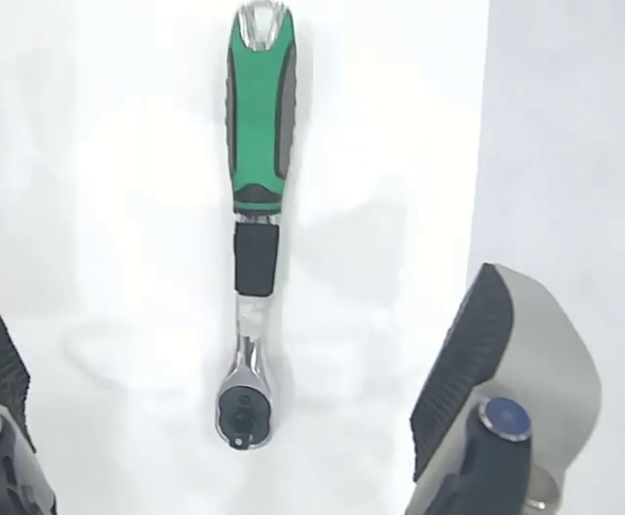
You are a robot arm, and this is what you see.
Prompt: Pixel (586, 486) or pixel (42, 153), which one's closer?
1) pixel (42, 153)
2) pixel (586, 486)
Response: 1

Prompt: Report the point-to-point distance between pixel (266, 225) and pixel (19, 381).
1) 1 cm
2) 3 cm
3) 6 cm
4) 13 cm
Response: 4

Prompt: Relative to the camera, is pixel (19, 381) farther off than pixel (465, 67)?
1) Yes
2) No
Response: 2

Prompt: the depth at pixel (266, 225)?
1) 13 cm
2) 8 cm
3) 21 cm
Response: 3

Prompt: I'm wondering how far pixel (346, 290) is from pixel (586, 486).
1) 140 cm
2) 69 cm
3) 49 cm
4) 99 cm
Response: 4

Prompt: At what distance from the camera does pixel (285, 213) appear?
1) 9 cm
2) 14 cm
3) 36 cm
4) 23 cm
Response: 4

